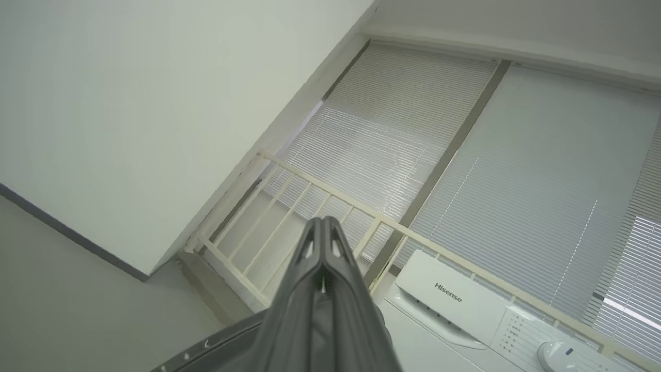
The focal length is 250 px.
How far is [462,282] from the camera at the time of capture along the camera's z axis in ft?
1.161
